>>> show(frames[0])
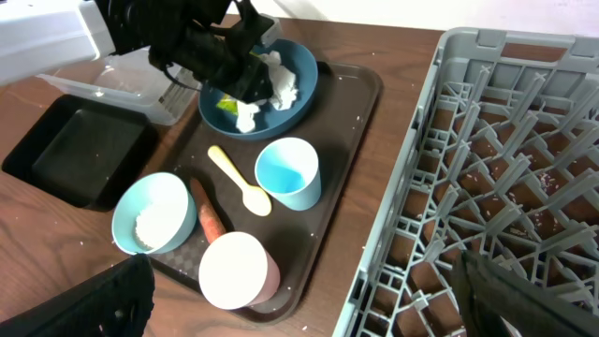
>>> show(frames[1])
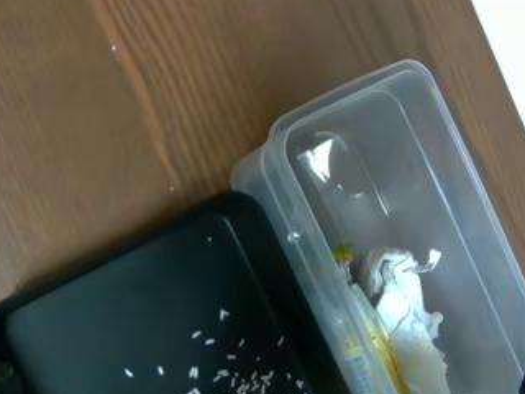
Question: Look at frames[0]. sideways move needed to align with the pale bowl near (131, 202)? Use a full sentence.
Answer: Centering the tool tip on the pale bowl near (131, 202) calls for a sideways translation of 24.8 cm to the left.

